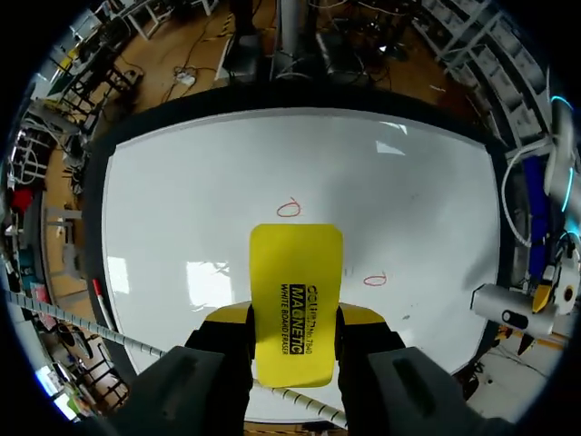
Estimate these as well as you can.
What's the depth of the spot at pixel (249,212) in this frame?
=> 24.6 cm.
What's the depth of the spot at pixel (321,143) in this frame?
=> 25.2 cm.
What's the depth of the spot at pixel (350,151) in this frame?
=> 25.3 cm.
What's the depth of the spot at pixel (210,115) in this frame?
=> 25.0 cm.
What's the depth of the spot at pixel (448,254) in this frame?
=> 25.2 cm.
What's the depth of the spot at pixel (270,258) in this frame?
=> 8.8 cm.
